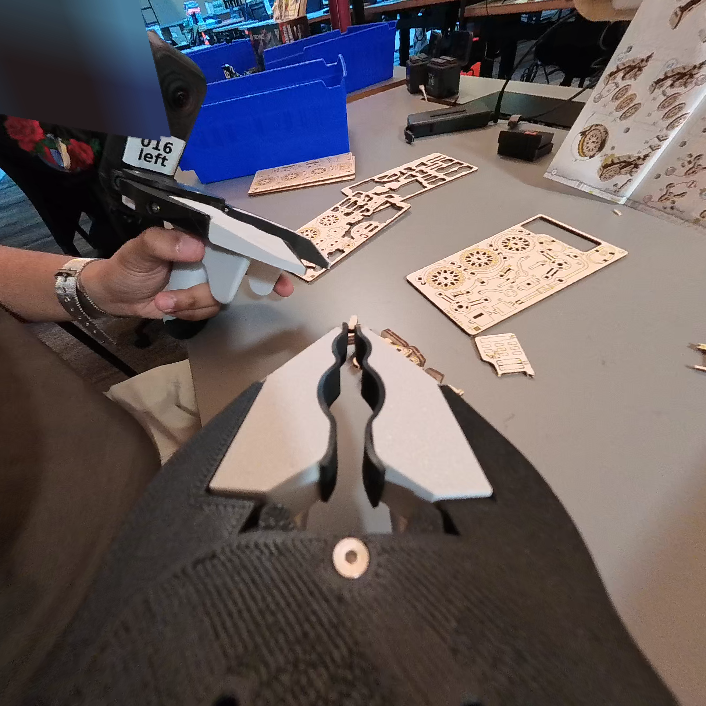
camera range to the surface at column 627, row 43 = 26.1 cm.
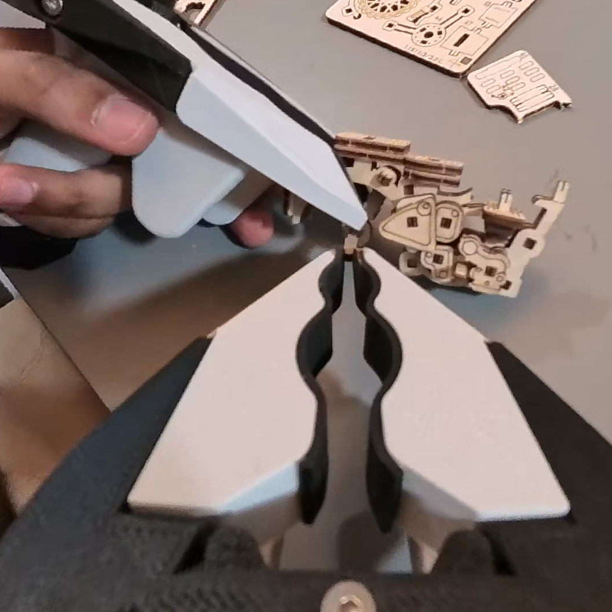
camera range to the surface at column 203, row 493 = 6.8 cm.
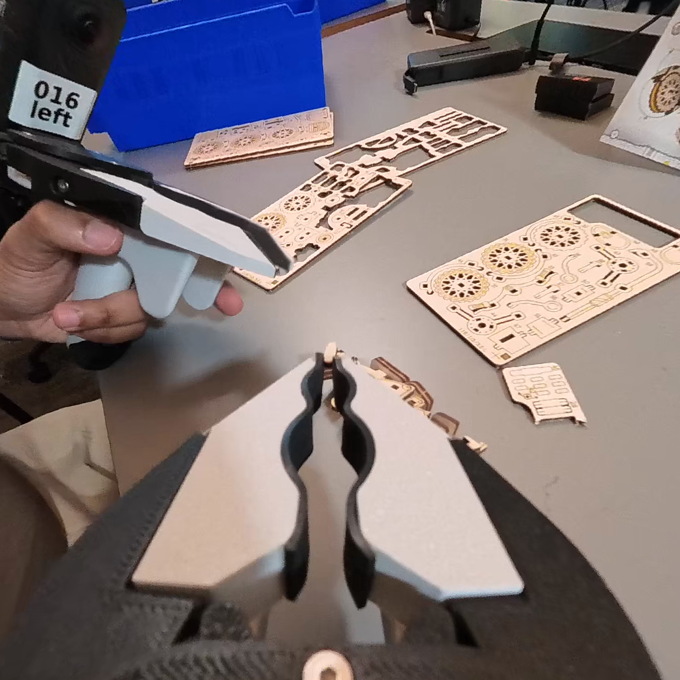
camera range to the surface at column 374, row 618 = 14.3 cm.
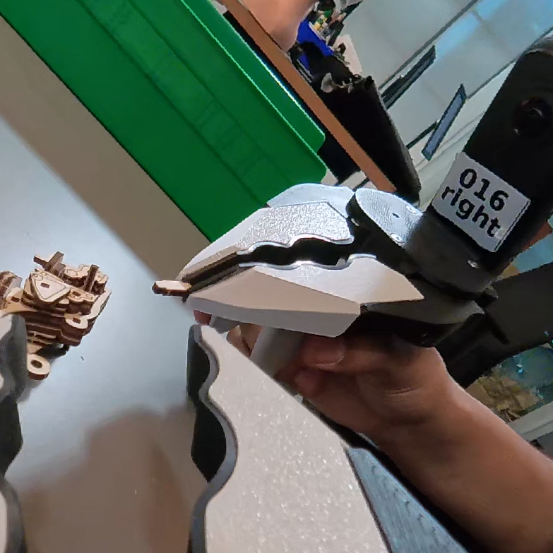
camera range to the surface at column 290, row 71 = 169.2 cm.
